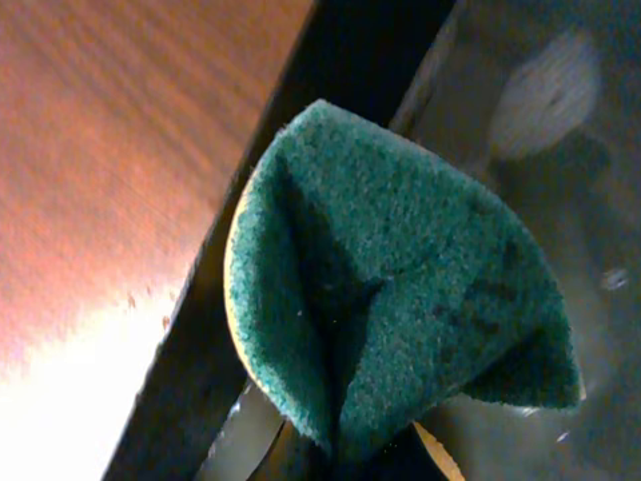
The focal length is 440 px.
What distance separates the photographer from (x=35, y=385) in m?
0.19

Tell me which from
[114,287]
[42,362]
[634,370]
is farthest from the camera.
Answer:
[42,362]

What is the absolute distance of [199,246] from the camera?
142 millimetres

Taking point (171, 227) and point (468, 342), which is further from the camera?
point (171, 227)

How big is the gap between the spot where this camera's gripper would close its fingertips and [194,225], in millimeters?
77

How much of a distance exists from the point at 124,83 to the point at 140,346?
0.298ft

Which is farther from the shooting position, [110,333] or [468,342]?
[110,333]

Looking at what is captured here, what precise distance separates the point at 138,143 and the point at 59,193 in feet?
0.15

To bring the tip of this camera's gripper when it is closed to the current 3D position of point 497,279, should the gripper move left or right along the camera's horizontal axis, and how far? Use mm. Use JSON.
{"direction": "right", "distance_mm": 22}

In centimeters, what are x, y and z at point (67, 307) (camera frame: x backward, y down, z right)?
(-17.5, 2.6, -9.8)

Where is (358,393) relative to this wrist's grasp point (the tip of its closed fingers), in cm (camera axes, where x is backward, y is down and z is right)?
(2.8, -1.0, 0.0)

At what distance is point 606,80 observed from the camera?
84mm

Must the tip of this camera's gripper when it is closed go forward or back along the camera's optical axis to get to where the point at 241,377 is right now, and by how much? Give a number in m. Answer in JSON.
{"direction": "forward", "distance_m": 0.037}

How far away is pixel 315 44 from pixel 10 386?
0.20m

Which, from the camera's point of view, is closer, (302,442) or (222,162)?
(302,442)

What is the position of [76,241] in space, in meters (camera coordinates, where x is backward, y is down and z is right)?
(-0.169, 0.000, -0.091)

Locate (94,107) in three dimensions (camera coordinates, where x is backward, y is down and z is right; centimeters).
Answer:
(-15.8, -4.7, -7.9)

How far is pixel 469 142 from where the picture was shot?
99 mm

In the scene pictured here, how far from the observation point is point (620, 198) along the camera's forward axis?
0.280ft

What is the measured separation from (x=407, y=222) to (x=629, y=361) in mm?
63

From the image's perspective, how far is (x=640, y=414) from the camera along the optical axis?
0.09 metres

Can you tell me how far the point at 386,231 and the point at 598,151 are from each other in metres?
0.05

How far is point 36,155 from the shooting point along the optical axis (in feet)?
0.57

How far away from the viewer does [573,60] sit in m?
0.09

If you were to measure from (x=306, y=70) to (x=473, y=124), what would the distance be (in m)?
0.05

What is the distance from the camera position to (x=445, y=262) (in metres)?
0.07

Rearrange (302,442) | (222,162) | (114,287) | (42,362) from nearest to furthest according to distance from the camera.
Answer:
(302,442), (222,162), (114,287), (42,362)
